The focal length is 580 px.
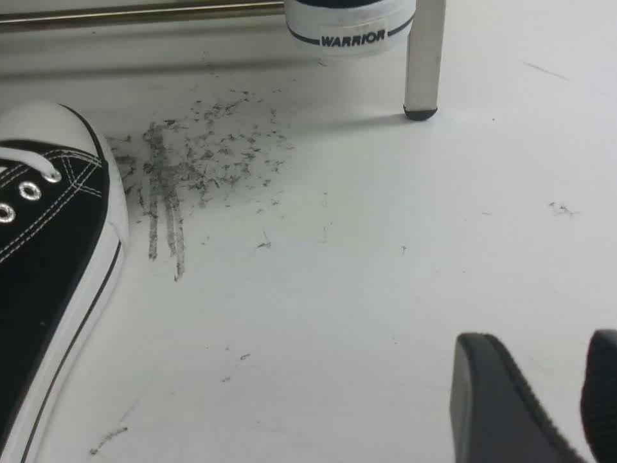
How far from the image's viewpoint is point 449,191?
337mm

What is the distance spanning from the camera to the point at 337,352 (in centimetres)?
26.9

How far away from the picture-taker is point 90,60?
19.45 inches

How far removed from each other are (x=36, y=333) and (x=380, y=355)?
15.1 cm

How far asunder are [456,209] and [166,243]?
0.16 metres

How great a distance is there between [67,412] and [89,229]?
0.09m

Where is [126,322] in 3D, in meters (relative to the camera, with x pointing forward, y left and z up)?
(0.292, 0.091, -0.046)

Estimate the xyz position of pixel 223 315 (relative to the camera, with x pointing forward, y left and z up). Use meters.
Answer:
(0.290, 0.042, -0.042)

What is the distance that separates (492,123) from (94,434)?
292 millimetres

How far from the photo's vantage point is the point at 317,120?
40.1 centimetres

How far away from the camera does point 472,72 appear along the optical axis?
1.391 feet

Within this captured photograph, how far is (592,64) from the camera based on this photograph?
1.364ft

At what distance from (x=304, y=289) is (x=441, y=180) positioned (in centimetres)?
11.1

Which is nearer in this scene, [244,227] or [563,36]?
[244,227]

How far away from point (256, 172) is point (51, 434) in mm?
187

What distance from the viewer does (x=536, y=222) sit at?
313 millimetres

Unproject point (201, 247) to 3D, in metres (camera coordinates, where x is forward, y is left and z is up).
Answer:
(0.325, 0.060, -0.009)

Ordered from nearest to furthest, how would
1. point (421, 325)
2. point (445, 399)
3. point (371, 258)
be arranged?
point (445, 399)
point (421, 325)
point (371, 258)

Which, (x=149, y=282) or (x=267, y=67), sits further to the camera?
(x=267, y=67)

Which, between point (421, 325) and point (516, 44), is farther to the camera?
point (516, 44)

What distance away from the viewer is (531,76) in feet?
1.35

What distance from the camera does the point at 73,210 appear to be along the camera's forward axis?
11.45 inches

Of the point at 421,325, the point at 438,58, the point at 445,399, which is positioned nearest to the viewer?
the point at 445,399
